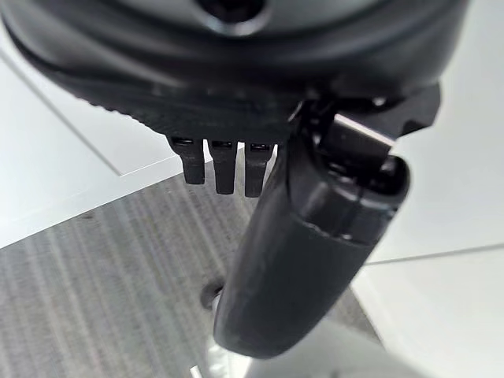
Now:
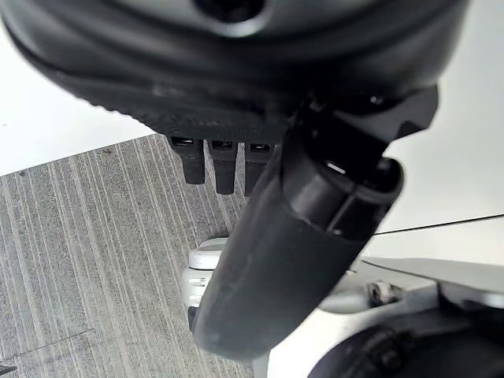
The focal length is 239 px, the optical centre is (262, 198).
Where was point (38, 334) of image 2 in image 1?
out of view
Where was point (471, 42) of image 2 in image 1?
hidden
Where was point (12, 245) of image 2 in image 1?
out of view
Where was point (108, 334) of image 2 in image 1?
out of view
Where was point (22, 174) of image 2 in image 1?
out of view
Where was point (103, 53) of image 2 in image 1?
on the gripper
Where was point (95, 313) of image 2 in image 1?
out of view
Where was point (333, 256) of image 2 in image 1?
on the gripper
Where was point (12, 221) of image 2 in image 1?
out of view
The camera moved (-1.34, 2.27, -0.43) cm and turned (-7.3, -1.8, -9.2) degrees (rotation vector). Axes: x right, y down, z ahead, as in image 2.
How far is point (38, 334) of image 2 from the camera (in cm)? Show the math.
Same point in image 1: out of view, so can't triangulate
Depth by eye ≈ 55.3 cm
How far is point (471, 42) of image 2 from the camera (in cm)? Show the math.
Same point in image 1: hidden, so can't triangulate
Depth by eye ≈ 21.1 cm
